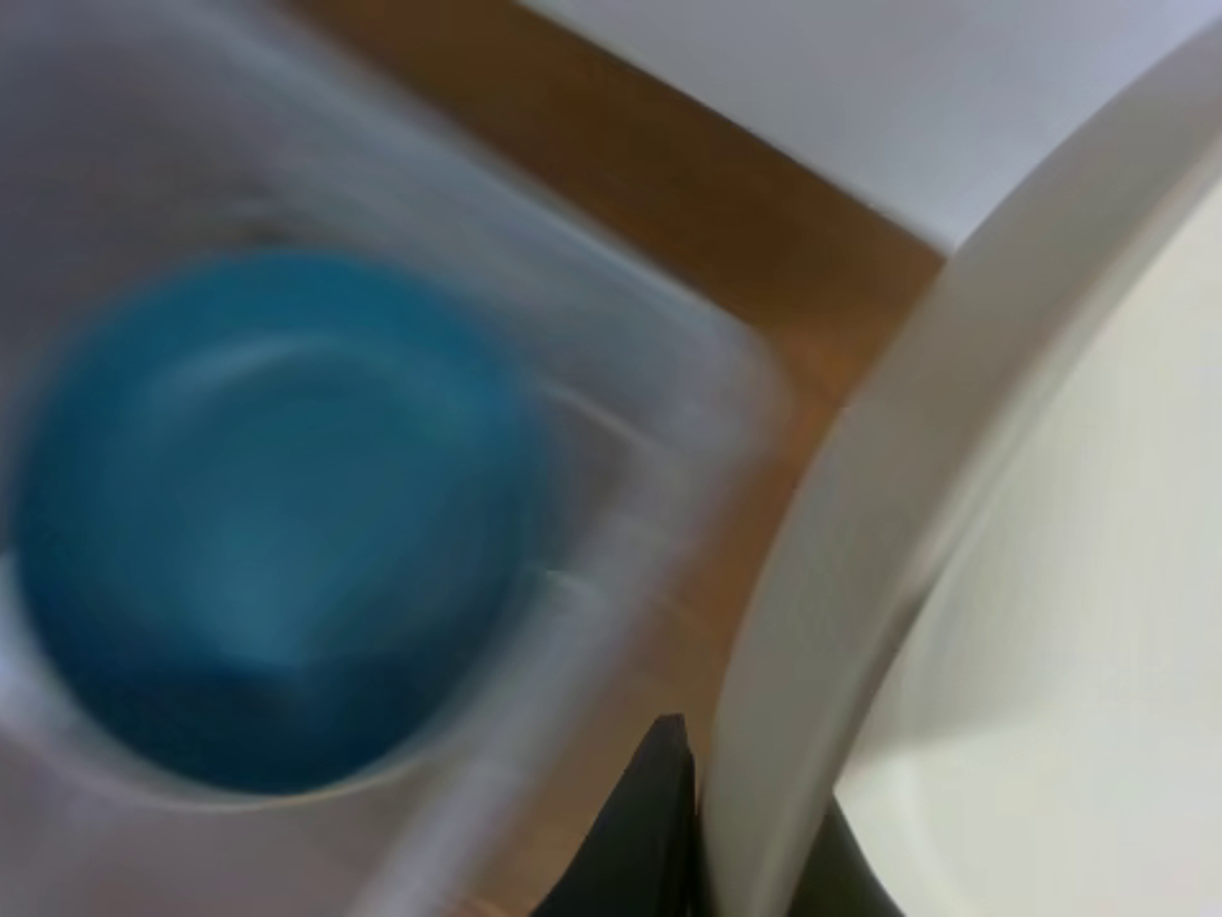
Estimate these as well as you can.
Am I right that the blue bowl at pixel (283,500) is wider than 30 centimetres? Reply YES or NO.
NO

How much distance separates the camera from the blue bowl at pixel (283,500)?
35.4 centimetres

